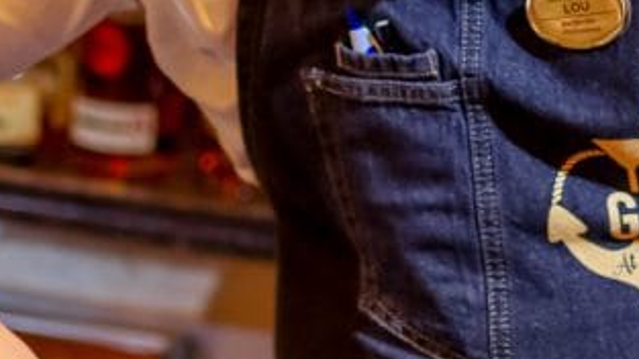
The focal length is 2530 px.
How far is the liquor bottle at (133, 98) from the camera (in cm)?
272.9
